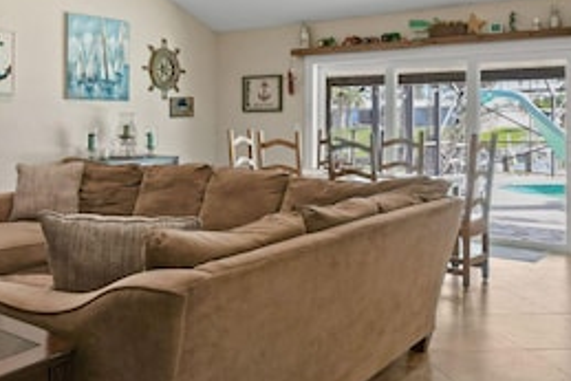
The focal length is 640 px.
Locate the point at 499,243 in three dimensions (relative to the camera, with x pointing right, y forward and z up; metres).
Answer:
(2.02, 6.89, -0.48)

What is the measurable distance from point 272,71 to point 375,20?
54.0 inches

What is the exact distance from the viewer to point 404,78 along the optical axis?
723 centimetres

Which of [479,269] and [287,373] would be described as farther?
[479,269]

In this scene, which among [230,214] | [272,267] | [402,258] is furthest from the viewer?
[230,214]

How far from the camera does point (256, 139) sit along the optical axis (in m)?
6.25

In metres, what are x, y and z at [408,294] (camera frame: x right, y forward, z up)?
(0.53, 3.14, -0.46)

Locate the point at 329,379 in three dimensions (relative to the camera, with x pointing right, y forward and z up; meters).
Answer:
(0.14, 2.52, -0.69)

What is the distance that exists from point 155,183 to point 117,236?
2.10 metres

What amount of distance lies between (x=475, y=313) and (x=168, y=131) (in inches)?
166

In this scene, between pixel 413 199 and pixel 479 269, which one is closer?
pixel 413 199

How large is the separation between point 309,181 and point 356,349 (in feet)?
3.68

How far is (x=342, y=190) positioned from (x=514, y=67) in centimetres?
389

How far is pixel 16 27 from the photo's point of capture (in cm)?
542

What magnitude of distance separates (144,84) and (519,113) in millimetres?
3848

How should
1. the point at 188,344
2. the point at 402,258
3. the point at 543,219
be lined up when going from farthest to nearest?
the point at 543,219, the point at 402,258, the point at 188,344

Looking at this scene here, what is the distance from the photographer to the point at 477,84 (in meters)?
6.77

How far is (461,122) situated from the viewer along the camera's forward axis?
22.9 ft

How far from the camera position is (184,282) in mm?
1602

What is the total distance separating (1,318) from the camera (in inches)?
70.4

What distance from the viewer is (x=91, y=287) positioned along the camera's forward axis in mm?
2004

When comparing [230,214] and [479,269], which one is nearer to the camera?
[230,214]

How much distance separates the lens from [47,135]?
5.80 m
